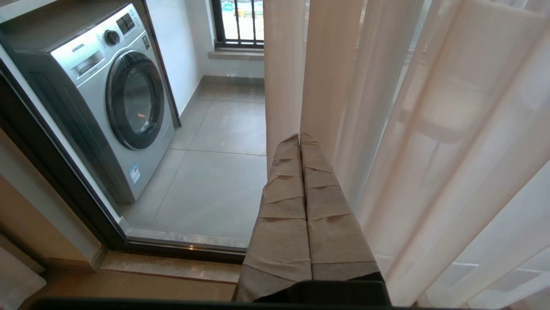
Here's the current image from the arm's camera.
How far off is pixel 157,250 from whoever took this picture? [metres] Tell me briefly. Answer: Pixel 157,250 is at a depth of 1.17 m.
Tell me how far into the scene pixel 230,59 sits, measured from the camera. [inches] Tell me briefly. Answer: The camera is separated from pixel 230,59 by 73 in.
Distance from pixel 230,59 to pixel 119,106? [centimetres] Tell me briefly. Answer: Going straight from pixel 119,106 to pixel 230,59 covers 93 cm.
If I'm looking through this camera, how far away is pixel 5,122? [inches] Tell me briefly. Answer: Pixel 5,122 is at a depth of 29 in.
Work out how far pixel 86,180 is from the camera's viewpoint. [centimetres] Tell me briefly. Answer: In this image, the depth of pixel 86,180 is roughly 95 cm.
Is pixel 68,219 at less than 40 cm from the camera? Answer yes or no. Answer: No
